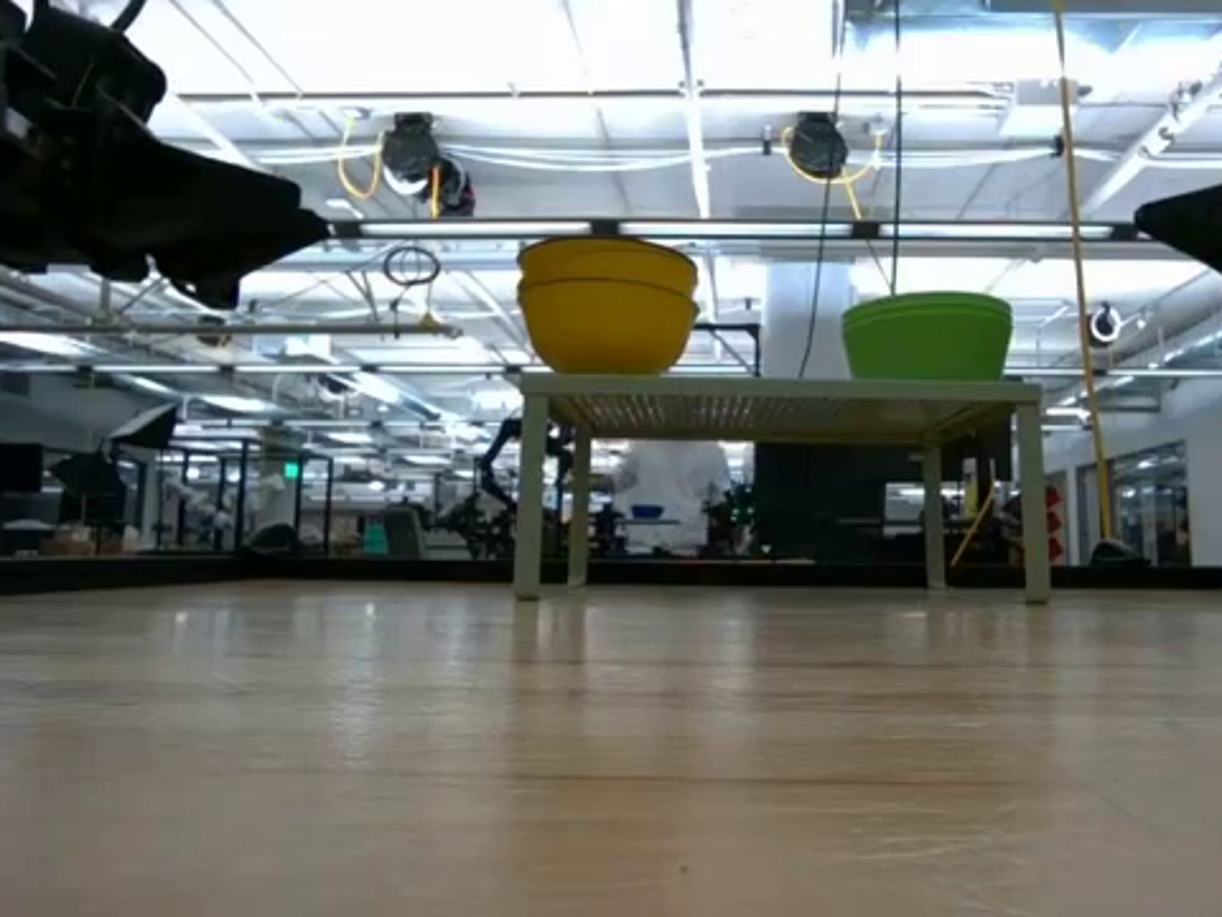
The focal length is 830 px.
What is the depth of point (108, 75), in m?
0.382
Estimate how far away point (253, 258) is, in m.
0.412
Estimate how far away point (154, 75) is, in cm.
40.8
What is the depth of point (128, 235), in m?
0.350
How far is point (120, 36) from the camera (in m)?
0.378
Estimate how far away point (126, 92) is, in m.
0.396
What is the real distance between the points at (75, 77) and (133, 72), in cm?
3.5
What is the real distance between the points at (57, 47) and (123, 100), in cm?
3.3
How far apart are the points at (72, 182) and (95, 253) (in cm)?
5.5
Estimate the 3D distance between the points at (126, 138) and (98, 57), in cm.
6.0
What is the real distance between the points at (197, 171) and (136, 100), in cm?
8.8
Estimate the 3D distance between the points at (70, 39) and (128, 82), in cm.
3.0
